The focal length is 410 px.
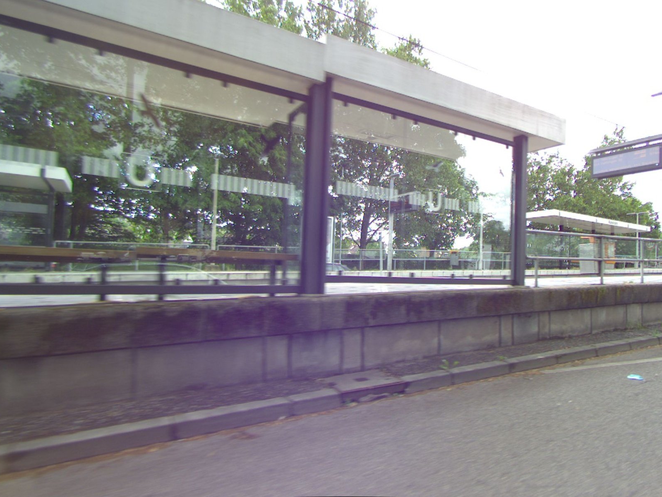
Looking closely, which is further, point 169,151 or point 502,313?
point 169,151

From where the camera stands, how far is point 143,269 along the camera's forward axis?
29.1m

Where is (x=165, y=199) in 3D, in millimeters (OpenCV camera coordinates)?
(-8583, -2434, 21525)

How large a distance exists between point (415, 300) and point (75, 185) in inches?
147

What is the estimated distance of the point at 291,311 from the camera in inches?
167

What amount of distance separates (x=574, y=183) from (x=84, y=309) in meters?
46.2

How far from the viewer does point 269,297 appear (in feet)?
13.9

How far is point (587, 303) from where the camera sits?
6788 millimetres

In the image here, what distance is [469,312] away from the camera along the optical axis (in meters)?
5.46

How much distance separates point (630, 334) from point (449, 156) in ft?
14.5

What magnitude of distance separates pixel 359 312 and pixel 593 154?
9117 mm

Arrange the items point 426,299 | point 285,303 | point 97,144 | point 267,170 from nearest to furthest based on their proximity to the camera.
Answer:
point 285,303
point 426,299
point 97,144
point 267,170

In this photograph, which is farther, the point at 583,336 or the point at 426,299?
the point at 583,336

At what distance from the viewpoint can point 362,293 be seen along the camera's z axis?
4808 millimetres

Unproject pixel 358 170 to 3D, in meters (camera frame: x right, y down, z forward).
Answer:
(2.52, -6.73, 36.46)

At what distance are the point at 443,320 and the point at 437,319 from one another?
0.37 feet

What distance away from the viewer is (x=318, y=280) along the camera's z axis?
4.63 metres

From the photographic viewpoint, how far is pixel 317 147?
4.61m

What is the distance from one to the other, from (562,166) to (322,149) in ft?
144

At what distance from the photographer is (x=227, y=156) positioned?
23836 mm

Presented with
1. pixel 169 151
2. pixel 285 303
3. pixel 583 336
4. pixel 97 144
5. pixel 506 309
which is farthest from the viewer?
pixel 169 151

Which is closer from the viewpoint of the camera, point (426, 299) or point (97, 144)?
point (426, 299)

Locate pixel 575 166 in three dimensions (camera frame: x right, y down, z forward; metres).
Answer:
(27.47, -8.89, 44.71)
